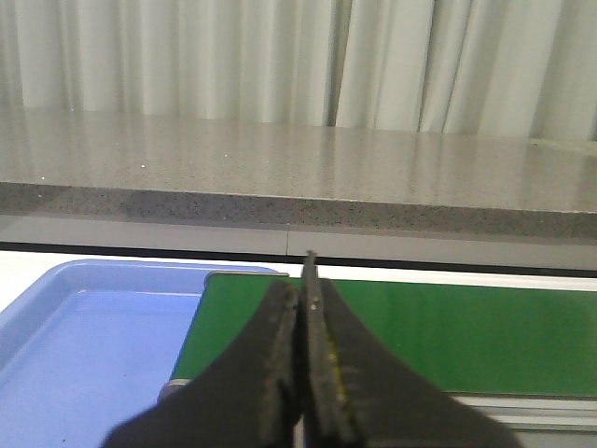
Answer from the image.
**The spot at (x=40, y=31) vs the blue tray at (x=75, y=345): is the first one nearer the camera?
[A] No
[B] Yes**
[A]

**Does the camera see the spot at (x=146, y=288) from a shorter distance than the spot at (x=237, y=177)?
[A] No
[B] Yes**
[B]

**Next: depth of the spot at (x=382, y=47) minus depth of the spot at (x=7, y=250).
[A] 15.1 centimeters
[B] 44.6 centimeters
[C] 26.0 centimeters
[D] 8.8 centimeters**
[B]

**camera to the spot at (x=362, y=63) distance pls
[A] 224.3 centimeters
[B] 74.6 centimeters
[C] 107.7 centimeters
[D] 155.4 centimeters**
[C]

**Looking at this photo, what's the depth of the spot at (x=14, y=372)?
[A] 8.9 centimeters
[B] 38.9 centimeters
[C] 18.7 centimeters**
[B]

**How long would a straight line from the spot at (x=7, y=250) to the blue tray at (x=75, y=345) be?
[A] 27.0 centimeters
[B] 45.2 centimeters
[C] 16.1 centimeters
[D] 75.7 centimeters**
[A]

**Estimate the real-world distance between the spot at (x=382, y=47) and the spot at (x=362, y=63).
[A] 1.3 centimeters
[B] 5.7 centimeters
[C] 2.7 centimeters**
[B]

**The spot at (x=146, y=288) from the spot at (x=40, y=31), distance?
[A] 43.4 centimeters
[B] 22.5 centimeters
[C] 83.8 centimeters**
[C]

